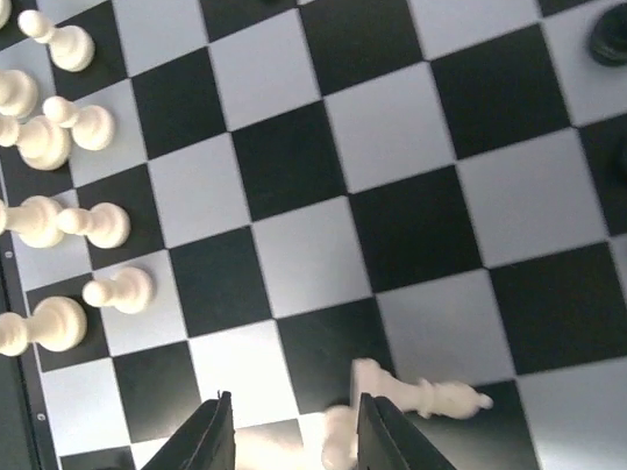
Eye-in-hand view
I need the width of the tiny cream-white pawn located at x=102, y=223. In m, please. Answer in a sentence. The true width of the tiny cream-white pawn located at x=102, y=223 is 0.013m.
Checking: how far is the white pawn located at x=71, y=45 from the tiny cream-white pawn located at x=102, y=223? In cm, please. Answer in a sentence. The distance of the white pawn located at x=71, y=45 from the tiny cream-white pawn located at x=102, y=223 is about 6.5cm.
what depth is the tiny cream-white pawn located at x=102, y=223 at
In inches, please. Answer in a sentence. The estimated depth of the tiny cream-white pawn located at x=102, y=223 from the camera is 6.0in.
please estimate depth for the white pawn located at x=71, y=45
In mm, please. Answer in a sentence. Relative to the camera, the white pawn located at x=71, y=45 sits at a depth of 158mm.
